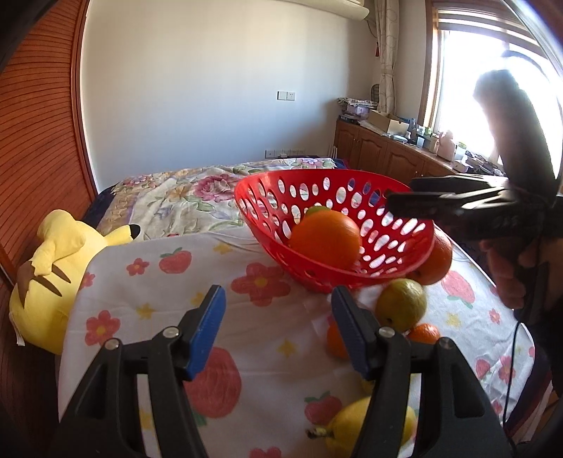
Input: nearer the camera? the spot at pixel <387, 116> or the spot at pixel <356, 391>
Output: spot at pixel <356, 391>
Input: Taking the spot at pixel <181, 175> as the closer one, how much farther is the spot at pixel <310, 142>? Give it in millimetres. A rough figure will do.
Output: 977
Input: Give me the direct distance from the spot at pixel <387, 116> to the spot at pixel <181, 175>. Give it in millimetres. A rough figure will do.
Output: 1777
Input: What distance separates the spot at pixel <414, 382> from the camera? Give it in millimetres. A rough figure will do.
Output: 150
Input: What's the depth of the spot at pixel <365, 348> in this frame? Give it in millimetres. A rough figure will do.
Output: 66
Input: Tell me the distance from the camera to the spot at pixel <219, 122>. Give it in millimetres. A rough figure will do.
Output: 1715
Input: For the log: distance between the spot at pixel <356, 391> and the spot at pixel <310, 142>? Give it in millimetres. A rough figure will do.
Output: 2253
